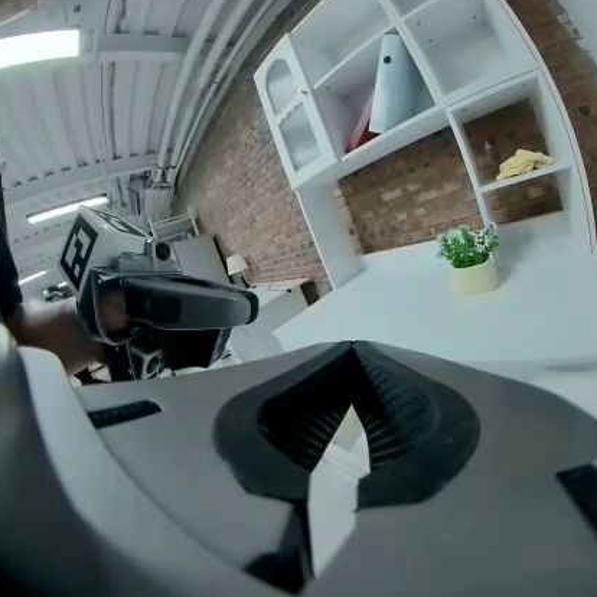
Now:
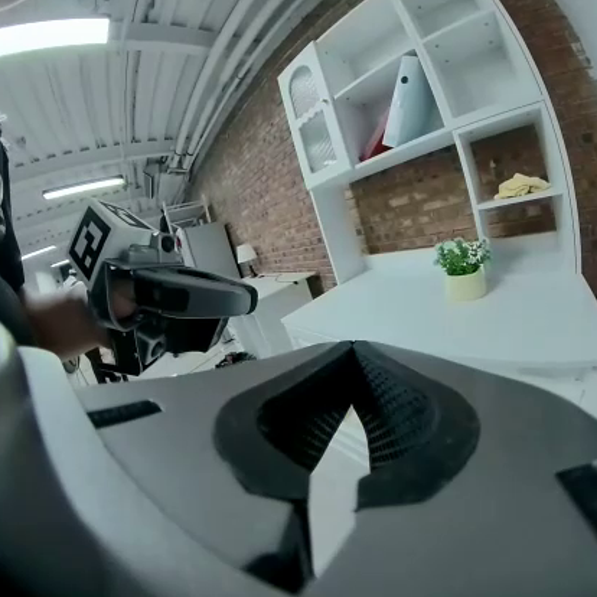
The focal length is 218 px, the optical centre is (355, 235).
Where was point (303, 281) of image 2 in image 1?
[297, 289]
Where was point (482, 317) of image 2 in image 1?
[499, 312]
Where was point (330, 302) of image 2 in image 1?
[327, 307]
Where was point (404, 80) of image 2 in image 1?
[387, 60]
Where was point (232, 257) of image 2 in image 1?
[223, 269]
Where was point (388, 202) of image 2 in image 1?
[380, 197]
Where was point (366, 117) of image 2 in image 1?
[350, 107]
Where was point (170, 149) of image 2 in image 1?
[153, 163]
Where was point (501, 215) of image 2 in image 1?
[502, 199]
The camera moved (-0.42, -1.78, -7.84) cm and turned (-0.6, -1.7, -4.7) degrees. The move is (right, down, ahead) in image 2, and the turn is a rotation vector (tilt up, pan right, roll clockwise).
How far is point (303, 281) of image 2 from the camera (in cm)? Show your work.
Match in image 1: (297, 289)
Lens distortion: small
With the camera's turn undone = (297, 289) rotated by (0.6, 1.7, 4.7) degrees = (300, 282)
Parallax in x = 300 - 303 = -3 px, too small to triangulate
Depth: about 158.6 cm
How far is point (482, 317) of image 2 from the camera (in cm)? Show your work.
Match in image 1: (499, 312)
Lens distortion: too large to triangulate
Depth: about 49.1 cm
